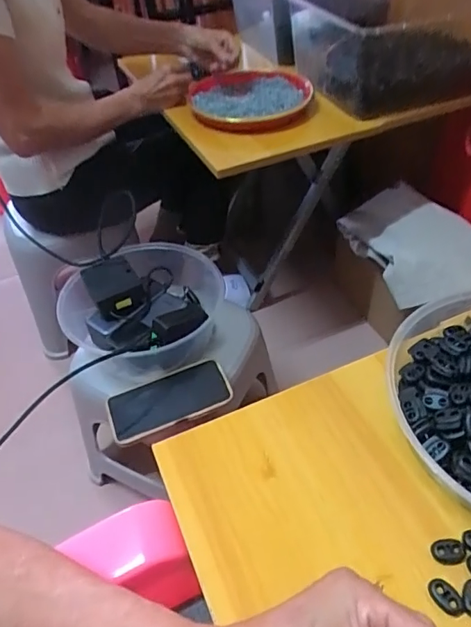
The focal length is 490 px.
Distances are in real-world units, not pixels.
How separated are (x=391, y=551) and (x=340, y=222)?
87.4cm

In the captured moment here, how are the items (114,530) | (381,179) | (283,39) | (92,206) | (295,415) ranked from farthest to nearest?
(381,179)
(283,39)
(92,206)
(295,415)
(114,530)

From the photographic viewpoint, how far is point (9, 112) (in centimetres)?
73.4

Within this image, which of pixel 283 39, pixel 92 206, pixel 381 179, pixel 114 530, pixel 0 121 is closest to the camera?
pixel 114 530

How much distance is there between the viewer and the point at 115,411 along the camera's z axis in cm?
70.6

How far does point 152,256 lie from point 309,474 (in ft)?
1.693

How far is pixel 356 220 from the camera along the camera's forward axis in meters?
1.137

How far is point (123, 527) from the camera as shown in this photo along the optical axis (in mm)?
368

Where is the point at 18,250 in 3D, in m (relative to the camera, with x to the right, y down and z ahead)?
(-0.477, -0.140, 1.071)

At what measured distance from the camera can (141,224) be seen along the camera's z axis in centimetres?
135.5

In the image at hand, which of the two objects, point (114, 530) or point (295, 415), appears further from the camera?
point (295, 415)

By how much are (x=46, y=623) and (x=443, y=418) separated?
296 millimetres

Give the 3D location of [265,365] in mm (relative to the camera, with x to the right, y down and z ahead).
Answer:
(49, 84, 791)

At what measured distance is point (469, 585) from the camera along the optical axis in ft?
1.026

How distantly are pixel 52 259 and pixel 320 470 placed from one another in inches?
33.08

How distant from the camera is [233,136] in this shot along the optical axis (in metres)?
0.853

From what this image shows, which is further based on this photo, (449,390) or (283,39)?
(283,39)

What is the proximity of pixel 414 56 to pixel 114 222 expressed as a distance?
0.585 m

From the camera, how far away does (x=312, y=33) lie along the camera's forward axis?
1112 mm

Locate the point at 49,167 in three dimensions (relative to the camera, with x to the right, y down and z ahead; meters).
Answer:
(-0.324, -0.255, 0.850)

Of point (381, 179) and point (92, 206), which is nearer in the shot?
point (92, 206)

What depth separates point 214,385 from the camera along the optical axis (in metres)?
0.718

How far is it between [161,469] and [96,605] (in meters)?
0.129
